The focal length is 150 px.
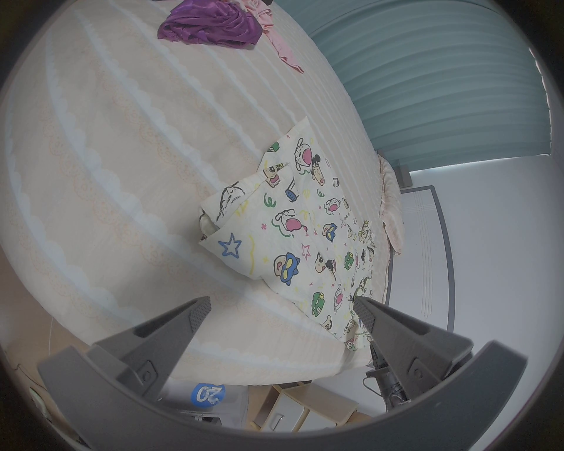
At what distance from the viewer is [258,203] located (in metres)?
0.162

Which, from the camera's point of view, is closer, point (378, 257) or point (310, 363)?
point (310, 363)

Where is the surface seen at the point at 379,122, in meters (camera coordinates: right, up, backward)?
(0.906, 0.953, -1.088)

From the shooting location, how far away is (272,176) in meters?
0.174

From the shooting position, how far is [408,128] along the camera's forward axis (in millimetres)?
995

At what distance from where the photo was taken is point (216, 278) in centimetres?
14.4

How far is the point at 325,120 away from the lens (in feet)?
1.271

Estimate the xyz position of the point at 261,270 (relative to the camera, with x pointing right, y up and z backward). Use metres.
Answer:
(-0.022, -0.050, -0.164)

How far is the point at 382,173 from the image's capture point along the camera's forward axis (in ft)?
3.304

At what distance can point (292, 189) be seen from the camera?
0.644 ft

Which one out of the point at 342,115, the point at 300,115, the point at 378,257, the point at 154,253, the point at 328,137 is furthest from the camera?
the point at 378,257

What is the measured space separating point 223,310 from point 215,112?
23.5cm

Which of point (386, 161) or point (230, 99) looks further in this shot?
point (386, 161)

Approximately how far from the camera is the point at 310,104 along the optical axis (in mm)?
339

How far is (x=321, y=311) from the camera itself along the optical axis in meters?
0.262

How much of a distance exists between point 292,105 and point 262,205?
0.271 meters

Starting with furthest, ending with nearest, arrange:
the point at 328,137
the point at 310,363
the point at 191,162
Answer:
the point at 328,137 → the point at 310,363 → the point at 191,162

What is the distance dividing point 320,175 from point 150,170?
11.14 inches

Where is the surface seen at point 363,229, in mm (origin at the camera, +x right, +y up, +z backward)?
(288, -14, -494)

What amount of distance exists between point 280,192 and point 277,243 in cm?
6.4

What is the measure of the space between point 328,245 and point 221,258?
22.9 centimetres

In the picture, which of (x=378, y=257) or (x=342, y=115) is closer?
(x=342, y=115)

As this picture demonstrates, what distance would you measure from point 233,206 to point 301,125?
0.675 ft
